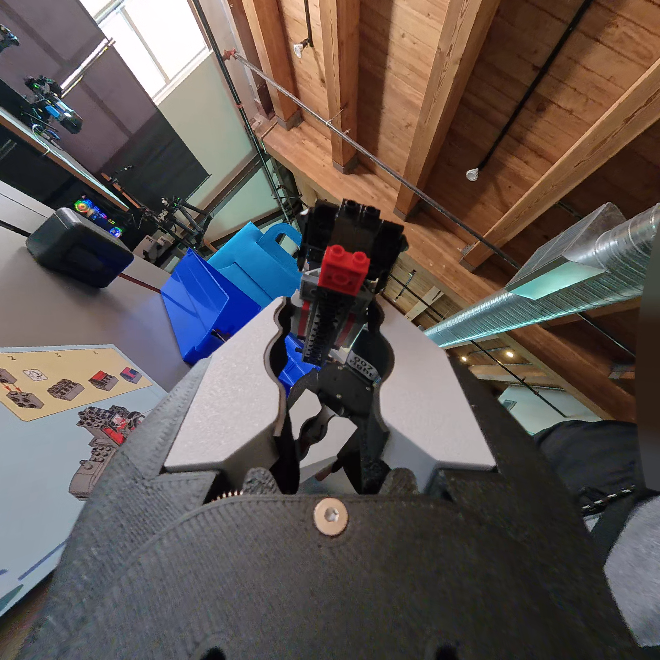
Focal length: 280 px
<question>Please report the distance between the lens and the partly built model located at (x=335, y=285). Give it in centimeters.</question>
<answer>10.9 centimeters</answer>
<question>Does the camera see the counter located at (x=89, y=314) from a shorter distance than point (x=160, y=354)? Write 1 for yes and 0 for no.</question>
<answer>1</answer>
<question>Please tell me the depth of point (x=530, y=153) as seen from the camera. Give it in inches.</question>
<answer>96.7 inches</answer>
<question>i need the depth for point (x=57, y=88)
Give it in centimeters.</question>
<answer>183.1 centimeters</answer>
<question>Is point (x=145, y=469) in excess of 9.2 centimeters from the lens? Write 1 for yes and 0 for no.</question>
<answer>0</answer>
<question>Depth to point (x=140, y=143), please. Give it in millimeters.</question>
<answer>3449 millimeters</answer>
